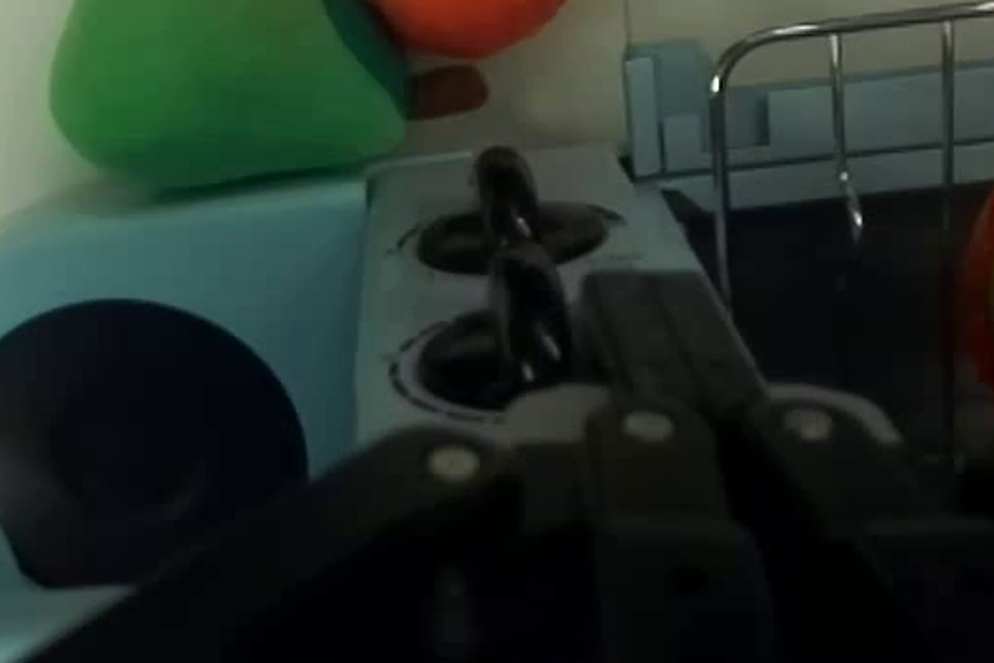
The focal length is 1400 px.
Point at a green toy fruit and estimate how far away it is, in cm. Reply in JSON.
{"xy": [224, 71], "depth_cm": 29.7}
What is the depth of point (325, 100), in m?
0.308
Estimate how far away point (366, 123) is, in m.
0.314
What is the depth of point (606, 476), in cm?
11.9
